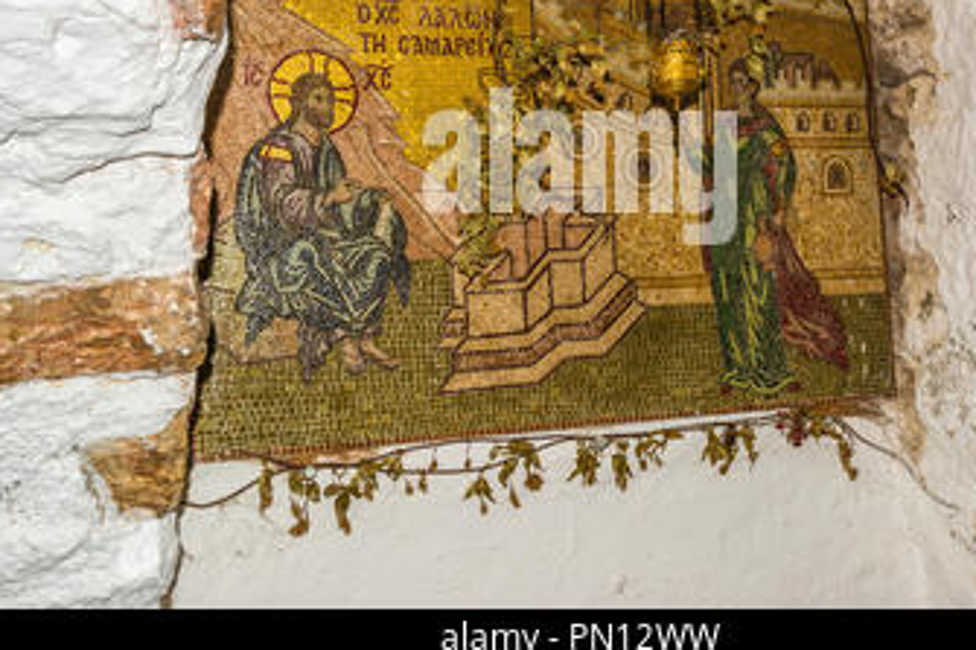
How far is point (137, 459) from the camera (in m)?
1.940
